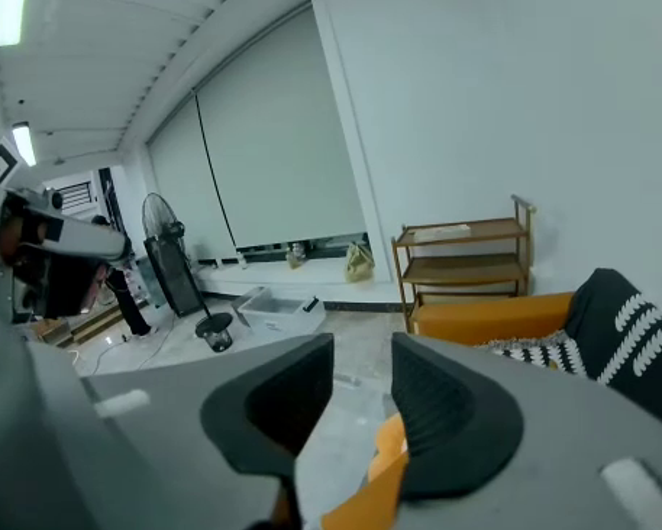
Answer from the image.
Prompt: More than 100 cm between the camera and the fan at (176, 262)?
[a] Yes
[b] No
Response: a

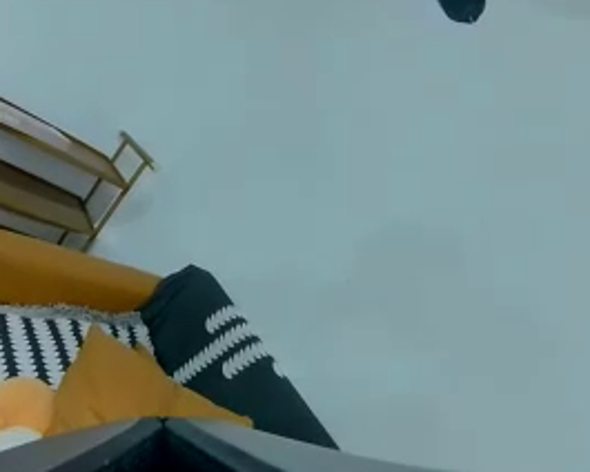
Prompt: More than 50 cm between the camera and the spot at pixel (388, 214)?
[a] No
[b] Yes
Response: b

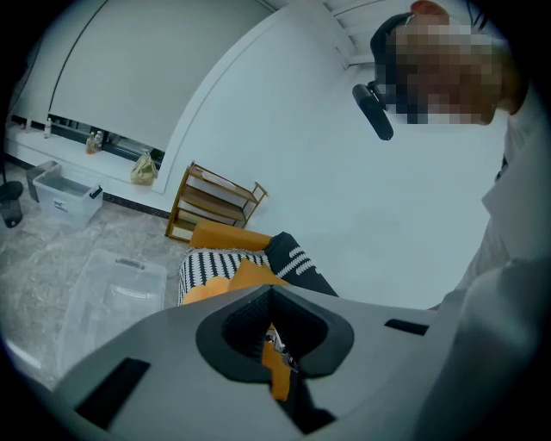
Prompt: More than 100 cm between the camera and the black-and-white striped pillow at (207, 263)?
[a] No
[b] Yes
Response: a

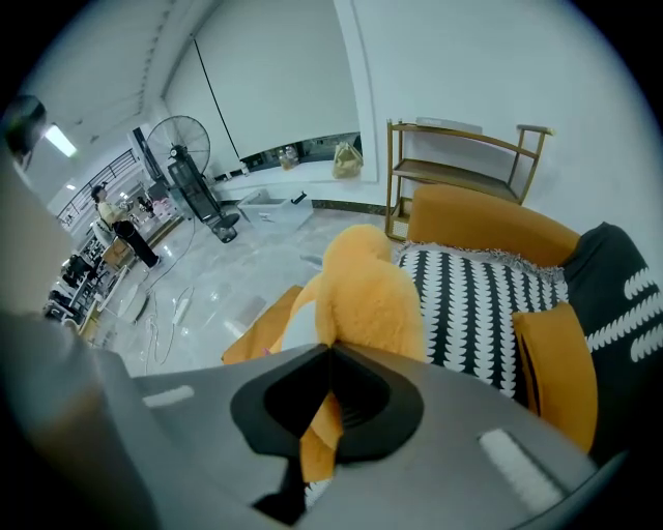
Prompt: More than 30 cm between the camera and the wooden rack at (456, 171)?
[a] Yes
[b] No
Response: a

